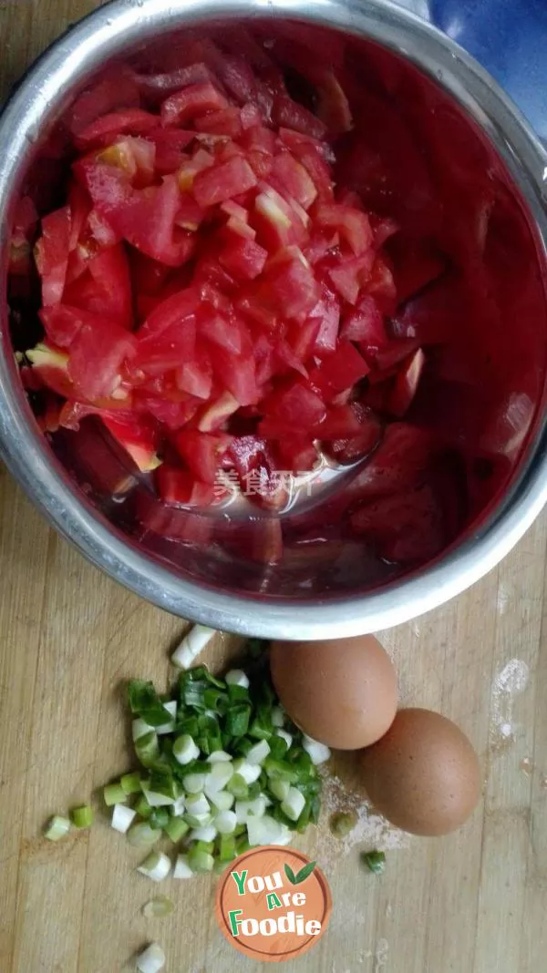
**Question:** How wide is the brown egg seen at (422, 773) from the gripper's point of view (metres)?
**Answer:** Maybe 0.046 m.

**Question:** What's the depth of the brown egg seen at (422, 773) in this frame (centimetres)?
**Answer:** The depth is 46.4 cm.

